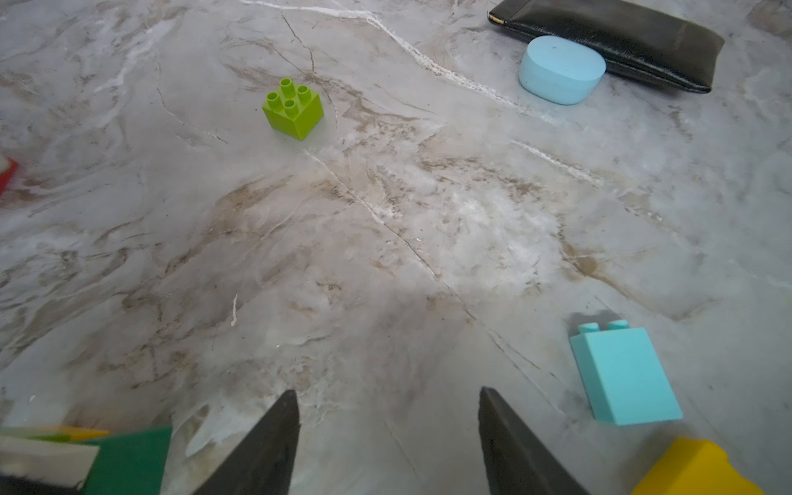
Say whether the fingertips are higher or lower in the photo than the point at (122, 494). higher
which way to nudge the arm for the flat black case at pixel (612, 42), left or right right
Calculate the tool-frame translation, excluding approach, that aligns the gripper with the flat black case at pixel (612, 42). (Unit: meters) 0.173 meters right, then 0.124 meters up
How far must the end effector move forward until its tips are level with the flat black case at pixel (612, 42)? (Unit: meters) 0.201 meters
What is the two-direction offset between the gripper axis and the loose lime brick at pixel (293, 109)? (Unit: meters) 0.072 meters left, then 0.081 meters up
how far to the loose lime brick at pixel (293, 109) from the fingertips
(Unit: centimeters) 19.2 centimeters
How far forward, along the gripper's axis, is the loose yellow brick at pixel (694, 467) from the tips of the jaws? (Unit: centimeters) 0.6 centimeters
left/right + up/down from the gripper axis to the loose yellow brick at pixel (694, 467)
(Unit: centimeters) 13.1 centimeters right, then 4.5 centimeters down
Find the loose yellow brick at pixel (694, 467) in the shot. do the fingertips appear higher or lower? higher
